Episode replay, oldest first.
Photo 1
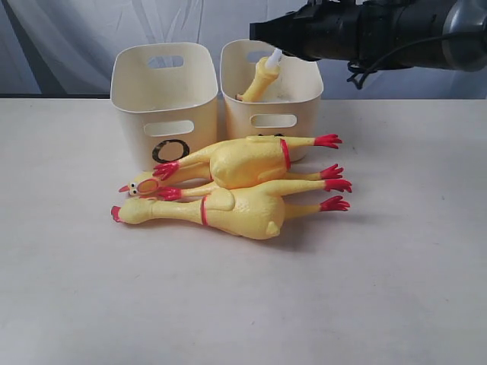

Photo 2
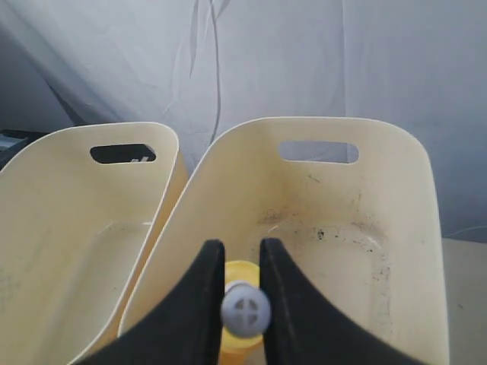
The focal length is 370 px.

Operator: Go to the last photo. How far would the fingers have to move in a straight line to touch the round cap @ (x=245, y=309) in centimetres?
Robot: Roughly 3.1 cm.
